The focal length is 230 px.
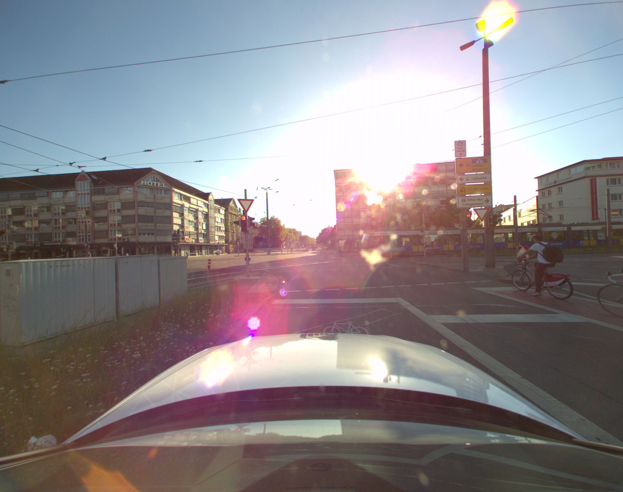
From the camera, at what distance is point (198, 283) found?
605 cm

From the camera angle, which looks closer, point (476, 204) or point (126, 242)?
point (476, 204)

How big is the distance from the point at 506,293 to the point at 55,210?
77.8m

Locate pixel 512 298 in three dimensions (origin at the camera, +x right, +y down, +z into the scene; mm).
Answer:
(5425, 1461, 6439)

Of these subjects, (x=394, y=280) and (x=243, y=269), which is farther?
(x=243, y=269)

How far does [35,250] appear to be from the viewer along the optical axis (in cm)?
5144

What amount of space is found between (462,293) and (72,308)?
890 cm

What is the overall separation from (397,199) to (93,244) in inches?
2676

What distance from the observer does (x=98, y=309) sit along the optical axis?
374cm

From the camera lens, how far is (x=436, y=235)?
27605 millimetres

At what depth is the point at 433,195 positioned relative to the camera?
5297 cm

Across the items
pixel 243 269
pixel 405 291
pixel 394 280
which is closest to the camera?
pixel 405 291

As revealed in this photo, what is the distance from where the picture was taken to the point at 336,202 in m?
55.5

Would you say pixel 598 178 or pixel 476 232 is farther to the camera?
pixel 598 178

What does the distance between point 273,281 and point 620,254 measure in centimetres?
3009

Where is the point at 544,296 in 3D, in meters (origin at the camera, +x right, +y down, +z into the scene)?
(6.44, 1.44, 6.57)

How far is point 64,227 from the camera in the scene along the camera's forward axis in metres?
51.5

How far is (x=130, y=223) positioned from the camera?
164 feet

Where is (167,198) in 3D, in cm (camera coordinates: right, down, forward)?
(-3388, -1050, 5331)

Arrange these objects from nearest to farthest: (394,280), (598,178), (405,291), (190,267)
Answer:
(190,267), (405,291), (394,280), (598,178)

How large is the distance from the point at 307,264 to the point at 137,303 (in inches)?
621

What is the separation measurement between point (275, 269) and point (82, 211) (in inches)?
2336

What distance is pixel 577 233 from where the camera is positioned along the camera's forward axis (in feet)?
93.4
